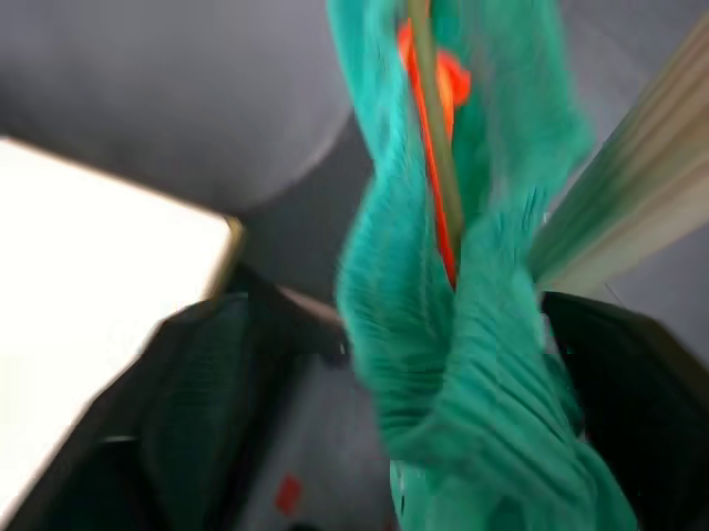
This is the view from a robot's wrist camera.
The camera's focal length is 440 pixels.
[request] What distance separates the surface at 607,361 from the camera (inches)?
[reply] Its depth is about 3.1 inches.
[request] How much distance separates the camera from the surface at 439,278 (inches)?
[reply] The depth is 3.7 inches.
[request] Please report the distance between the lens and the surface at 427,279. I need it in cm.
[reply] Around 9.3 centimetres.
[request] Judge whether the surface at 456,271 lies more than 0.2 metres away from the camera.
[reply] no
